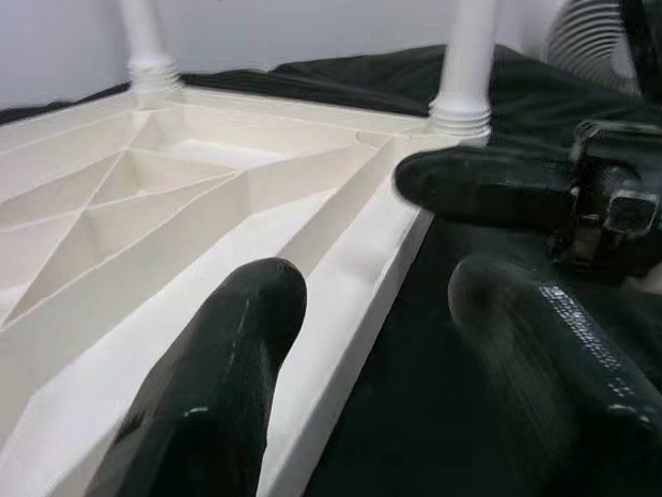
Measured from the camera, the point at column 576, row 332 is 0.064 m away.
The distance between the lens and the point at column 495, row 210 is 0.173 m.
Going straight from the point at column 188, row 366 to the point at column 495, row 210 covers 0.145 m.
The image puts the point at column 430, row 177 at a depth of 0.173 m.
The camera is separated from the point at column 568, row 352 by 0.062 m.
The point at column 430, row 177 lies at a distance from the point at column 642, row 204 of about 0.073 m.
